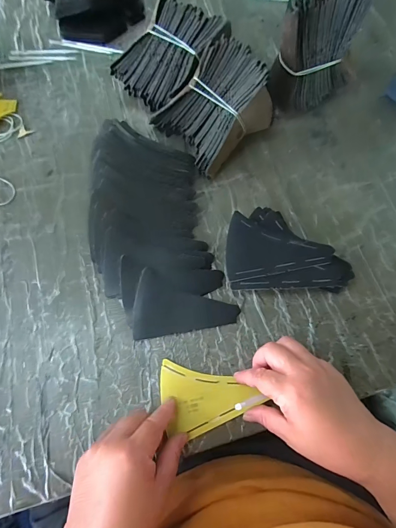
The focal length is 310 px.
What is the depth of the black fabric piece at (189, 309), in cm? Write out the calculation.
Opposite edges: (132, 310), (240, 310)
Physical size ≈ 12.9 cm
Size in the image = 240 - 132 = 108 px
Depth = focal length · physical size / size in the image = 310 · 12.9 / 108 = 37.0 cm
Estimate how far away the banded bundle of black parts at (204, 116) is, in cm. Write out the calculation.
Opposite edges: (250, 49), (165, 135)
Physical size ≈ 17.1 cm
Size in the image = √((250 - 165)² + (135 - 49)²) = 121 px
Depth = focal length · physical size / size in the image = 310 · 17.1 / 121 = 43.8 cm
